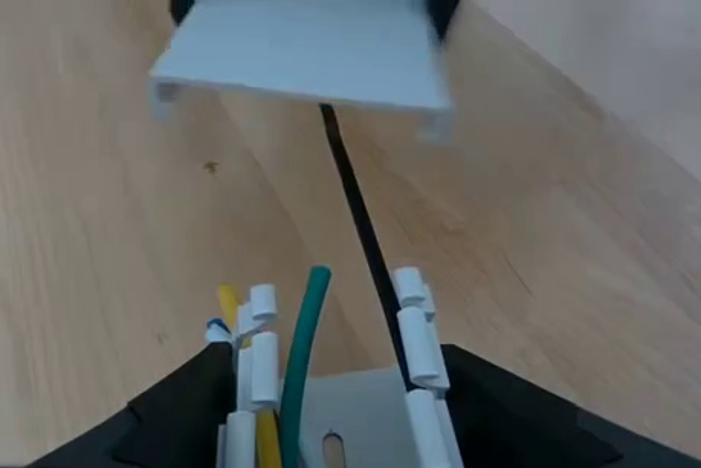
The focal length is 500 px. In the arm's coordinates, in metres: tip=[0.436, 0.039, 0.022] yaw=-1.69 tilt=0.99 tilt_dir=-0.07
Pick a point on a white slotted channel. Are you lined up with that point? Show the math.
White slotted channel: at (416, 328)
Spot straight below the gripper: (343, 396)
Gap right in the picture ≈ 0.013 m
Gap up in the picture ≈ -0.004 m
Picture right, in the arm's axes = (cos(yaw), sin(yaw)) = (cos(-1.69), sin(-1.69)) = (-0.119, -0.993)
Picture up, in the arm's axes = (-sin(yaw), cos(yaw)) = (0.993, -0.119)
Move = gap right × picture right + gap up × picture up = 0.013 × (-0.119, -0.993) + (-0.004) × (0.993, -0.119) = (-0.006, -0.012) m
Target = tip + move = (0.436, 0.039) + (-0.006, -0.012) = (0.430, 0.027) m
Distance to move = √((-0.006)² + (-0.012)²) = 0.013 m
Lined up (within 0.02 m)? 0.013 < 0.02, so yes
